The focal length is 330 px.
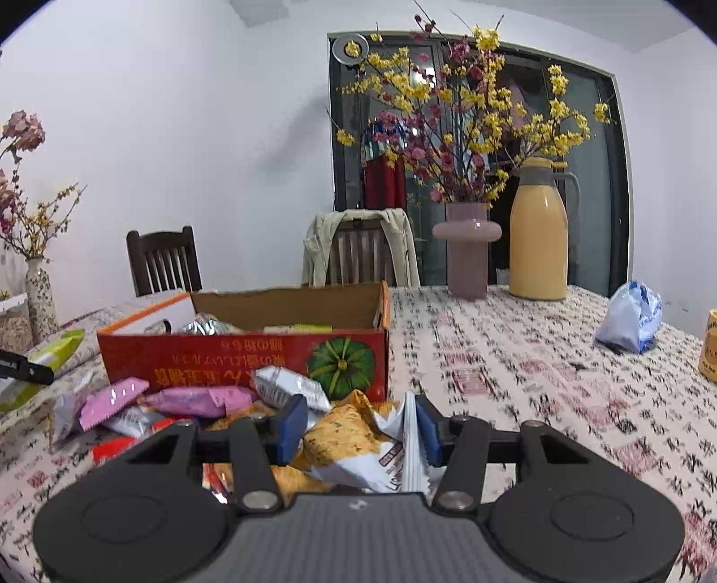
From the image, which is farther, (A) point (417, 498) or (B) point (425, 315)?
(B) point (425, 315)

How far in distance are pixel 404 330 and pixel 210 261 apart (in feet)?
4.46

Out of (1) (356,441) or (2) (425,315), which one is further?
(2) (425,315)

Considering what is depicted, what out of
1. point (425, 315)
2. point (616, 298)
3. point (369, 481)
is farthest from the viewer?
point (425, 315)

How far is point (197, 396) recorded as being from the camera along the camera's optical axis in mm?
228

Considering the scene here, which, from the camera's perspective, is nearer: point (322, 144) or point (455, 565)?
point (455, 565)

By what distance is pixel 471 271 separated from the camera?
2.177ft

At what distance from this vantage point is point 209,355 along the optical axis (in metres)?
0.28

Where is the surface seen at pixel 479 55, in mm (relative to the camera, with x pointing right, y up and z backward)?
(269, 599, -529)

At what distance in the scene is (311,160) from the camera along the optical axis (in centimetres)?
194.1

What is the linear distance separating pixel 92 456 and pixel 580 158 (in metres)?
3.07

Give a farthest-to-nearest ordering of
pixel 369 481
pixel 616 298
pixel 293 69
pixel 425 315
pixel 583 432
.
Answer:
pixel 293 69
pixel 425 315
pixel 616 298
pixel 583 432
pixel 369 481

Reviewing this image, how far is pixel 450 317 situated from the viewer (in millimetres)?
543

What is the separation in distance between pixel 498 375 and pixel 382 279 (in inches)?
48.58

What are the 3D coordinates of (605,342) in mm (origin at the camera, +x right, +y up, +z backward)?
(344, -27, -374)

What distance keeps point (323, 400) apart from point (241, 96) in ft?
7.28

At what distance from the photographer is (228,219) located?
1.73m

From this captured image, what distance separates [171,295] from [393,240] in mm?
1002

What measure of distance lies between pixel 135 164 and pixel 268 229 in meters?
1.08

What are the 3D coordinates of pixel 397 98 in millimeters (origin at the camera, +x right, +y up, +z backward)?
(69, 410, -506)

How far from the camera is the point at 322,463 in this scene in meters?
0.12

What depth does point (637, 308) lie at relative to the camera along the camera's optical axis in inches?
13.25

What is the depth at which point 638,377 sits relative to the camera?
274 millimetres
